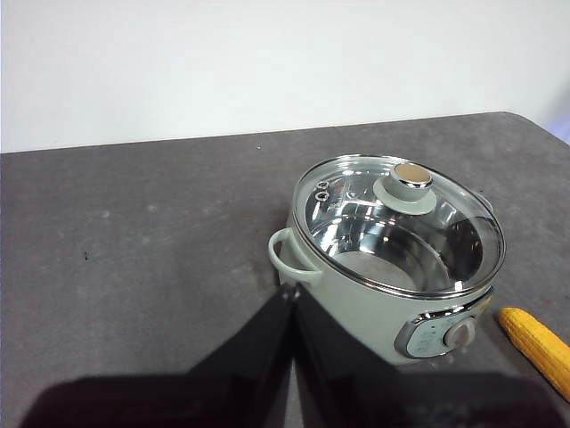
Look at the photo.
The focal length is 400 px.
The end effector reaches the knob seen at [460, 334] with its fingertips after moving 16.9 centimetres to the right, 18.5 centimetres down and 22.6 centimetres forward.
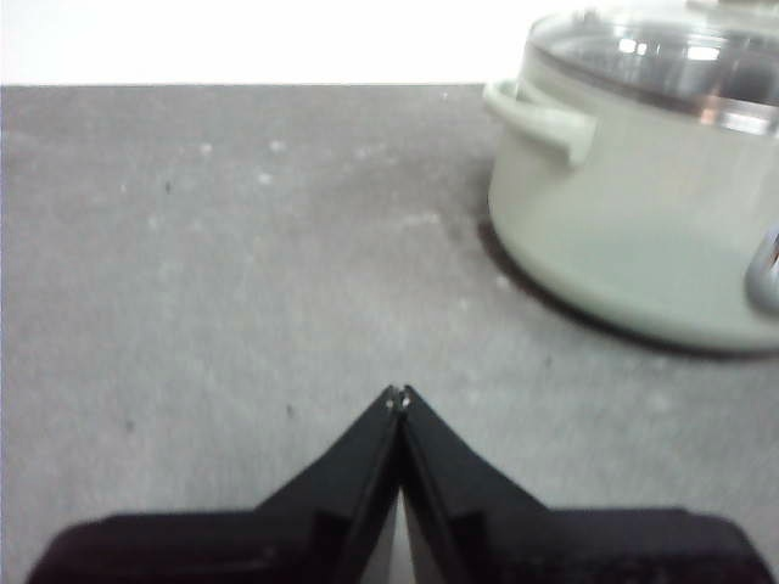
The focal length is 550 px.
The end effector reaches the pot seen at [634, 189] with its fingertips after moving 11.8 centimetres to the right, 2.3 centimetres up and 16.3 centimetres forward.
